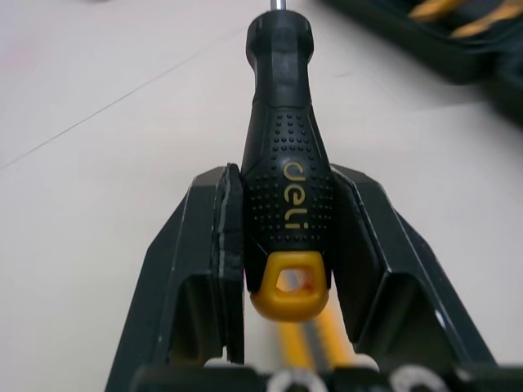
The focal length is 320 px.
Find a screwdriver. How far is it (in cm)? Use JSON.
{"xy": [288, 180], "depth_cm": 7.6}
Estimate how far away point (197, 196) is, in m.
0.068
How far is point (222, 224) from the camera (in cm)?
6.4
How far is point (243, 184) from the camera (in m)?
0.081
